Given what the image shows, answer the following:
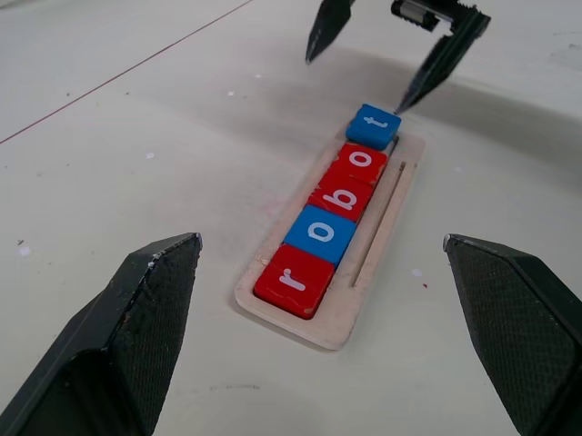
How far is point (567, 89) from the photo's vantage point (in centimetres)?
32.3

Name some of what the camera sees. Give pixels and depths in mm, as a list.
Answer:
- wooden tray (377, 246): 199 mm

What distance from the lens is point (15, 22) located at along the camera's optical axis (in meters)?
0.341

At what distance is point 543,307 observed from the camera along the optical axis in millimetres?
64

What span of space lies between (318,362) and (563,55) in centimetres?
40.7

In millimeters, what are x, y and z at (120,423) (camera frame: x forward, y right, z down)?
(62, -30, 36)

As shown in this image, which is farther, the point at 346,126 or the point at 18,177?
the point at 346,126

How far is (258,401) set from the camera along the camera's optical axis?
147mm

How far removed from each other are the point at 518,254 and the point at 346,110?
228 millimetres

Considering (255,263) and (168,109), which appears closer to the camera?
(255,263)

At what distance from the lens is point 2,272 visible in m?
0.175

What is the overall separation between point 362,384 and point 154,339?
111 mm

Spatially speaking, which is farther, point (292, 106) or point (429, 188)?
point (292, 106)

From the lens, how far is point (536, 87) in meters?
0.322

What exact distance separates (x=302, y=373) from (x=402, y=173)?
0.147 meters

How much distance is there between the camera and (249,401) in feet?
0.480

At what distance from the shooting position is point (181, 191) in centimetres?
21.8

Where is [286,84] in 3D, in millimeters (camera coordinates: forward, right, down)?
(302, -3, -116)
